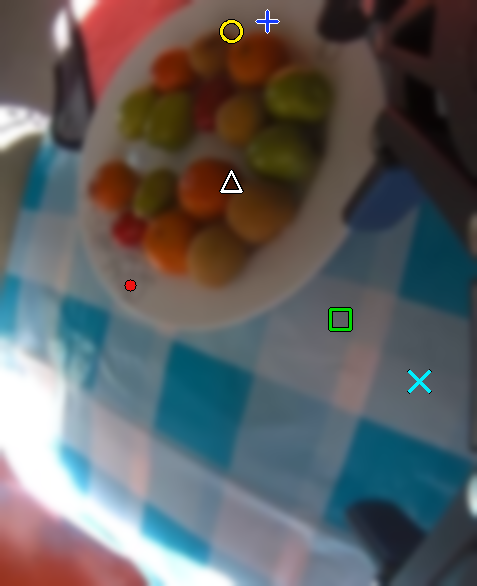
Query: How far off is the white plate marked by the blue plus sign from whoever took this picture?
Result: Looks like 8.4 inches.
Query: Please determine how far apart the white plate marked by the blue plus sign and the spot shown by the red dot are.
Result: Estimated: 6.7 inches.
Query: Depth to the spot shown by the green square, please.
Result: I'd estimate 7.8 inches.
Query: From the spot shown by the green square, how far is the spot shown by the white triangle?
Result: 3.2 inches
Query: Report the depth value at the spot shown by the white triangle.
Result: Estimated at 8.2 inches.
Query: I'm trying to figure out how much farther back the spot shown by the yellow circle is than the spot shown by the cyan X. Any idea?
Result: 2.0 inches farther.
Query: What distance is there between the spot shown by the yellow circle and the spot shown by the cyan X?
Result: Around 8.4 inches, point to point.
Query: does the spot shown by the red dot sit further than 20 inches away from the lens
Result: no
